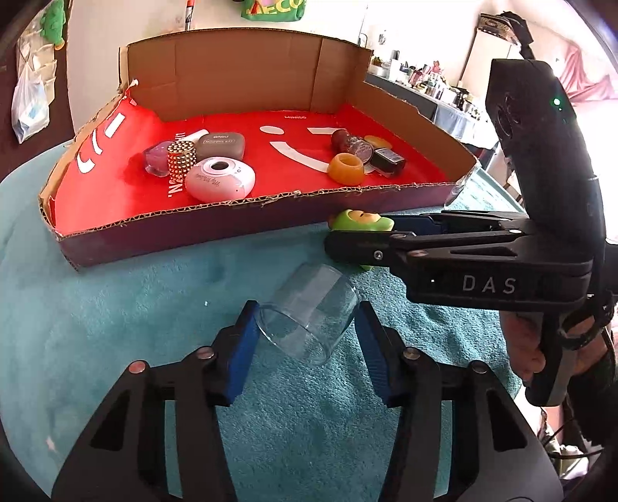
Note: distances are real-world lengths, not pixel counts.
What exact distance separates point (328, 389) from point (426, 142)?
10.92 inches

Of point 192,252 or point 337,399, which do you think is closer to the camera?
point 337,399

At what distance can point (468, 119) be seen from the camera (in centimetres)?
112.1

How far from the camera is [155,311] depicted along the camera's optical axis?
110mm

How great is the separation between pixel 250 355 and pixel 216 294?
4.8 centimetres

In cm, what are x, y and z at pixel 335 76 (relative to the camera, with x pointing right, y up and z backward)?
(4.7, 27.8, -31.6)

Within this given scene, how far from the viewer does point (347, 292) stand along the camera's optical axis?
0.383 feet

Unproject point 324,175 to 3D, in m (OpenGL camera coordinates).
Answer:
(0.017, 0.070, -0.225)

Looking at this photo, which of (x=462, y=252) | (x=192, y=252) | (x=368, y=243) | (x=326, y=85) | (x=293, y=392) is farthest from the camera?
(x=326, y=85)

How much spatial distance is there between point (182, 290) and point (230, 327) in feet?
0.167

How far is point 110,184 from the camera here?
14.1 centimetres

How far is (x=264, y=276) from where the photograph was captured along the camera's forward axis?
14.2 centimetres

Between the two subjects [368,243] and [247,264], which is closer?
[368,243]

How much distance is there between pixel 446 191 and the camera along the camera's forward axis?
0.200m

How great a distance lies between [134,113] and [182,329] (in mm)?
285

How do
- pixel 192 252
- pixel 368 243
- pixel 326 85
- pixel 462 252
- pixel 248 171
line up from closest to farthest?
pixel 462 252, pixel 368 243, pixel 192 252, pixel 248 171, pixel 326 85

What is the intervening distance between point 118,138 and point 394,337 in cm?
29.1

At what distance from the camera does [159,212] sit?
0.340 feet

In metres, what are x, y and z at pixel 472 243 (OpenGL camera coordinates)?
(0.073, 0.002, -0.086)

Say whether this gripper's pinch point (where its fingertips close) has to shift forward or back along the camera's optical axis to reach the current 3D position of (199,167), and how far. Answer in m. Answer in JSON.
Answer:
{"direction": "forward", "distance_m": 0.027}

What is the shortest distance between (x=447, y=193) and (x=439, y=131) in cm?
7.9

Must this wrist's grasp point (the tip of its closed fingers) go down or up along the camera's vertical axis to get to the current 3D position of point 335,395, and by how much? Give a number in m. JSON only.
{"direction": "down", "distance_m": 0.039}

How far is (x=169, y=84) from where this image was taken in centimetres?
23.2

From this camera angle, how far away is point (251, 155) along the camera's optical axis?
0.743 feet

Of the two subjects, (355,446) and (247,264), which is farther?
(247,264)

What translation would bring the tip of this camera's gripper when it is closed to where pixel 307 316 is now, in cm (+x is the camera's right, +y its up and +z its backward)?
(0.0, 0.6, 3.4)

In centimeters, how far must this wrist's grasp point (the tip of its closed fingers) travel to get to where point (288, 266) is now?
3.2
